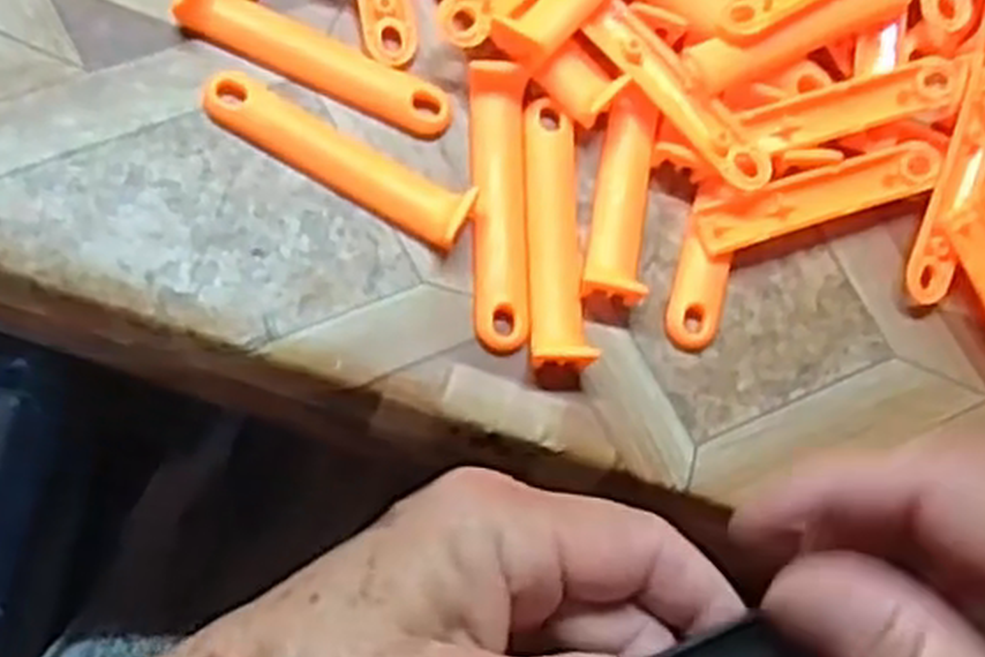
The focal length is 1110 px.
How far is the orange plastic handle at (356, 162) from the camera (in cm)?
29.0
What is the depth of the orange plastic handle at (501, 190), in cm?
29.8
